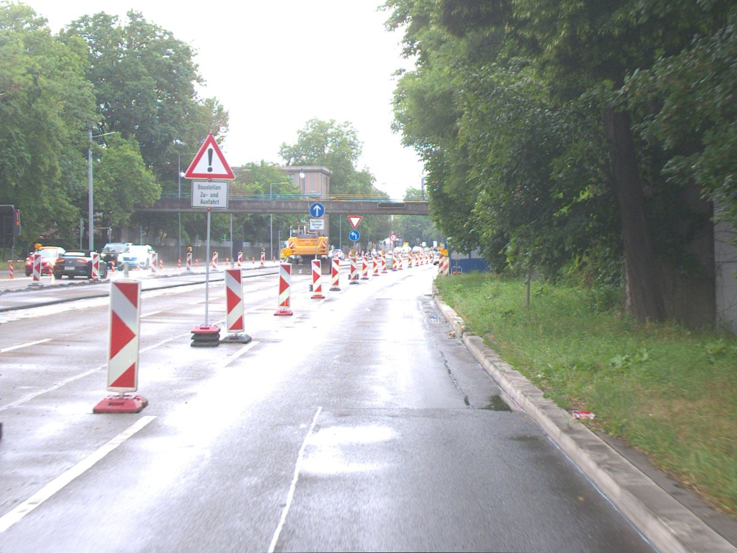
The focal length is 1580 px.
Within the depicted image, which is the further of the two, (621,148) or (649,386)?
(621,148)

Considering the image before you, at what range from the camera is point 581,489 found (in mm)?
10313

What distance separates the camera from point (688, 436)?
36.3 ft

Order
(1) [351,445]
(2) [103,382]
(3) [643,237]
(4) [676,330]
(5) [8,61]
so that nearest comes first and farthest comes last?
(1) [351,445] < (2) [103,382] < (4) [676,330] < (3) [643,237] < (5) [8,61]

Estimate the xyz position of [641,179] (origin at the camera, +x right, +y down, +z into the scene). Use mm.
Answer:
(4147, -1456, 23898)

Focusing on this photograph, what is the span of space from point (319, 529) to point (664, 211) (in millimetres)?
16318

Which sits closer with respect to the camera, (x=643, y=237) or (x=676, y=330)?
(x=676, y=330)

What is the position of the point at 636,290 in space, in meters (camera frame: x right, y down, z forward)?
(5.05, 0.26, 29.67)

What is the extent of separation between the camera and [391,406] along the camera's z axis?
15897mm

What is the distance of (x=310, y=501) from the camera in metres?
9.93

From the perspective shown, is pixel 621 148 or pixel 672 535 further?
pixel 621 148

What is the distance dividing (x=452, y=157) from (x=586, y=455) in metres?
44.1

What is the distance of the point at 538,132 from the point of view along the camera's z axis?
22.7 meters

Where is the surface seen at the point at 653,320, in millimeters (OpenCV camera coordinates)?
(4285, 656, 23679)

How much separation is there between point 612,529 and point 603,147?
13.6 metres

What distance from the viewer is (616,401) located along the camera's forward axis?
13526 mm

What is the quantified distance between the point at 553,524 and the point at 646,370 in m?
7.71

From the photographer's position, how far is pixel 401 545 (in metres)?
8.34

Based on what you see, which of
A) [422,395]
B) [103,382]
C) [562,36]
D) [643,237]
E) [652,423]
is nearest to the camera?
[652,423]

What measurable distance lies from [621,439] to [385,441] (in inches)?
81.3

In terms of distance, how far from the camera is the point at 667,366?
54.8 feet

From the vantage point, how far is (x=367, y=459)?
11684 millimetres

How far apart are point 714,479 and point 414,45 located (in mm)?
55939
